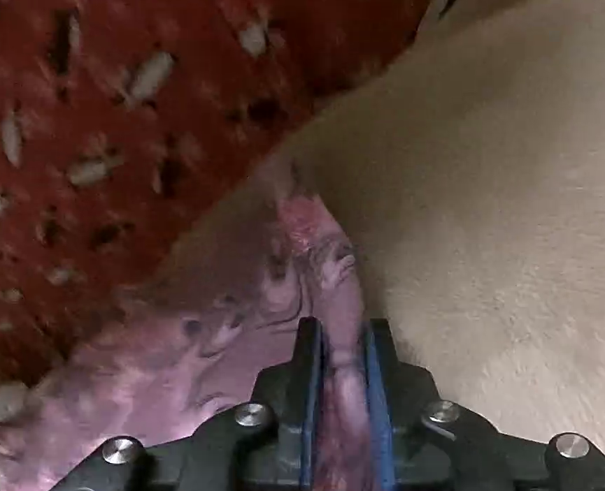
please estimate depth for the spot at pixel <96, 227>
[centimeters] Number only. 31.3
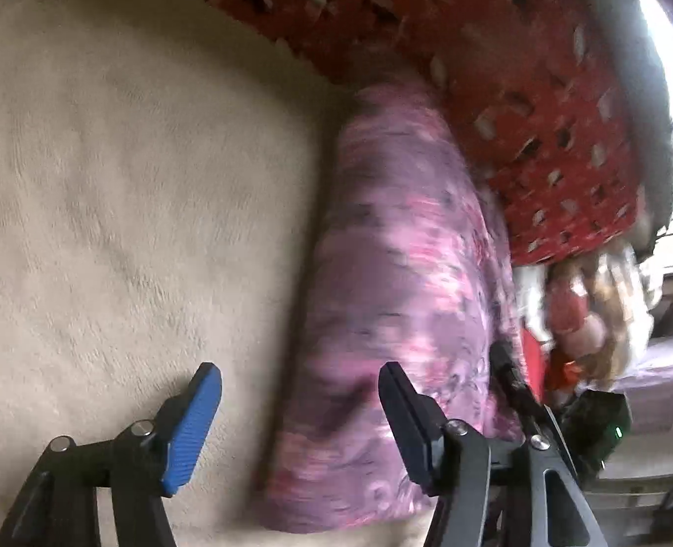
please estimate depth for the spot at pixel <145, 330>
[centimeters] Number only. 11.0
